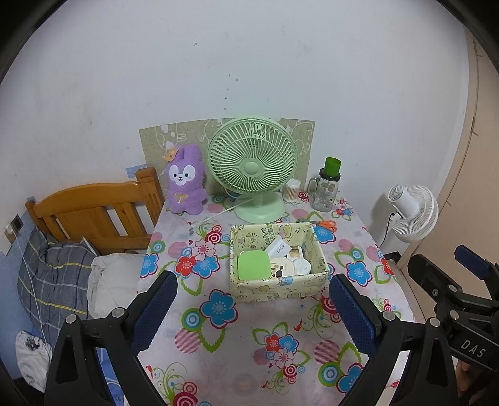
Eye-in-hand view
how wide would u say the green fan is
Give it in m.
=> 0.220 metres.
So how far is the pale yellow fabric box at x=255, y=236 from the purple plush toy at x=186, y=169? Give it in m.
=> 0.312 metres.
